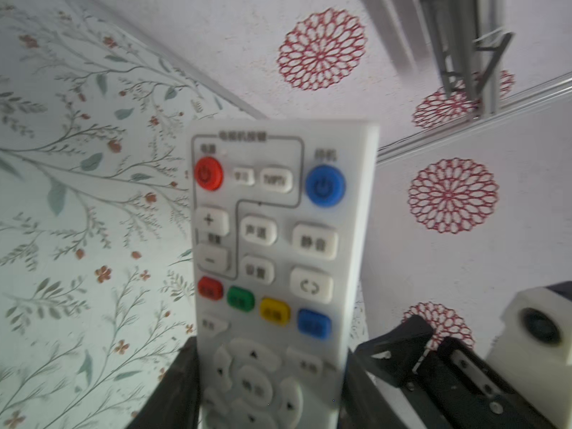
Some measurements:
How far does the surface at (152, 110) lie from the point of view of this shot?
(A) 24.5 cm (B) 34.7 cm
B
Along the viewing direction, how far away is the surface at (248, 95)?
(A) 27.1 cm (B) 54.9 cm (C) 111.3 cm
B
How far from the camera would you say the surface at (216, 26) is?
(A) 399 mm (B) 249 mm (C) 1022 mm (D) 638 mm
A
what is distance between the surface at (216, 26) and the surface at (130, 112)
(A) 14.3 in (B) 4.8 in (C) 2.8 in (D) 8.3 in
D
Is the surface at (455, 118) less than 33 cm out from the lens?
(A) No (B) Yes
A
